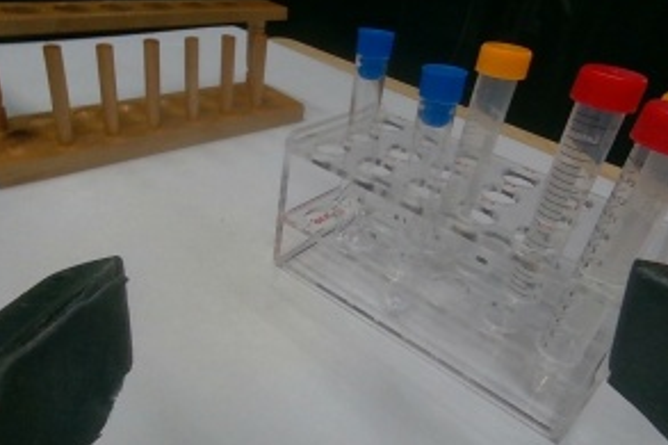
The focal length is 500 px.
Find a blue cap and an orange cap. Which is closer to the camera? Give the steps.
Blue cap: pixel (441, 78), depth ≈ 17.6 cm
Orange cap: pixel (504, 58), depth ≈ 20.2 cm
Depths: 17.6 < 20.2
Closer to the camera: blue cap
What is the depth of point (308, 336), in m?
0.224
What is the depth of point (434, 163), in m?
0.210
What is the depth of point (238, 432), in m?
0.179
